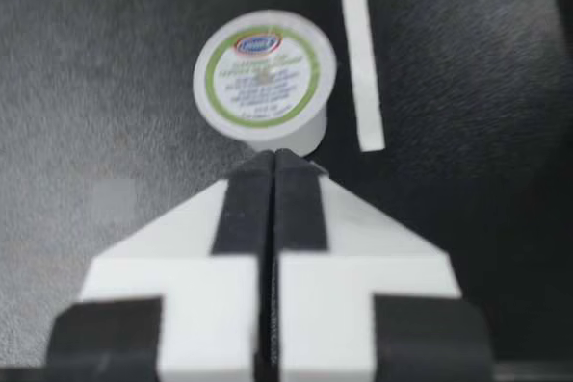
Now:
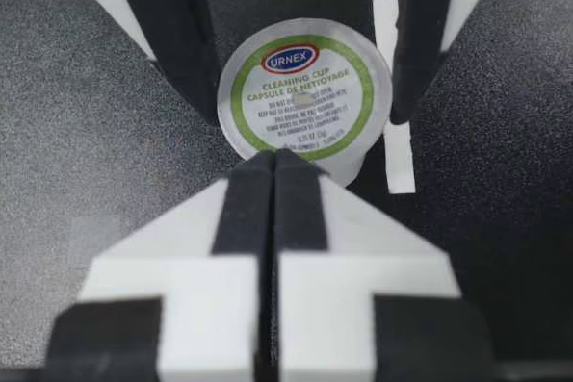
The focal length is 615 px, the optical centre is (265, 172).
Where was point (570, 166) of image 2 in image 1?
[512, 120]
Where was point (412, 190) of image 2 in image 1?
[382, 148]
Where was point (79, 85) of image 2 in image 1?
[94, 72]
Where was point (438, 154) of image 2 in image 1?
[402, 116]
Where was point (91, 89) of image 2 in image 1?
[104, 75]
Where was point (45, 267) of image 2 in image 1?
[73, 226]
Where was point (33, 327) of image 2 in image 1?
[65, 276]
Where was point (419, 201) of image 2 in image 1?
[388, 156]
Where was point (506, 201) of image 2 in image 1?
[459, 152]
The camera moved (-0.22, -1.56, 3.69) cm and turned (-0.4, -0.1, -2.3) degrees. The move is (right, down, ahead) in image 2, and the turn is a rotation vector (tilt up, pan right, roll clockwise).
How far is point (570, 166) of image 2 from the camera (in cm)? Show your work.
In image 1: (512, 120)
Lens distortion: small
Corrected for the turn = (512, 120) rotated by (0.4, 0.1, 2.3) degrees = (515, 126)
Parallax in x = 515 - 570 = -55 px
Pixels from centre = 515 - 265 = 250 px
Depth = (focal length × move right - pixels from centre × move ahead) / parallax = (615 × (-0.22) - 250 × 3.69) / (-55) = (-135.3 - 922.5) / (-55) = -1057.8 / (-55) = 19.2 cm
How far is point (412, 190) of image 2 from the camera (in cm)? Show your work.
In image 1: (382, 148)
Lens distortion: small
Corrected for the turn = (382, 148) rotated by (0.4, 0.1, 2.3) degrees = (384, 148)
Parallax in y = 148 - 190 = -42 px
Pixels from centre = 148 - 172 = -24 px
Depth = (focal length × move down - pixels from centre × move ahead) / parallax = (615 × (-1.56) - (-24) × 3.69) / (-42) = (-959.4 - (-88.56)) / (-42) = -870.84 / (-42) = 20.7 cm
